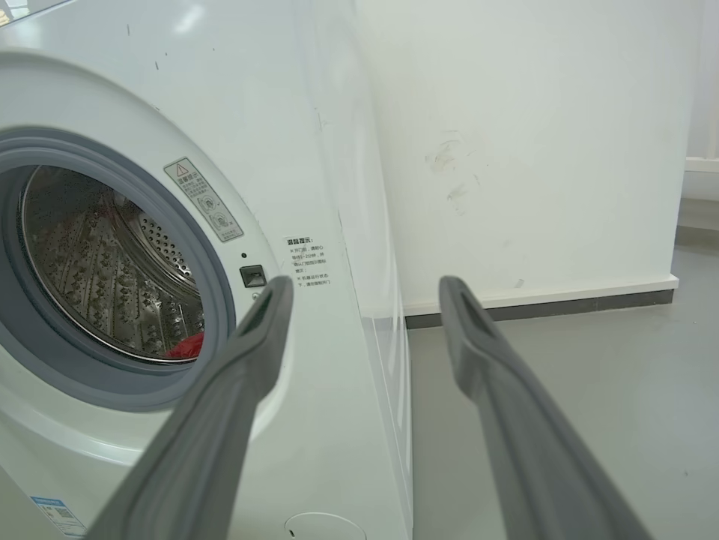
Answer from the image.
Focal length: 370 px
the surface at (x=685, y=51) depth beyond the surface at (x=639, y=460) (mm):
100
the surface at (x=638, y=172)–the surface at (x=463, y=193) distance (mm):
386
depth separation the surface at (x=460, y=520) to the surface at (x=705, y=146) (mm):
627
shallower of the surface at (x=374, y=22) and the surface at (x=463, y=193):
surface at (x=374, y=22)
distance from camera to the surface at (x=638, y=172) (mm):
808
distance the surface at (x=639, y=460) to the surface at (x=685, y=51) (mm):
785
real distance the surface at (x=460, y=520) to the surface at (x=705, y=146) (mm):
1445
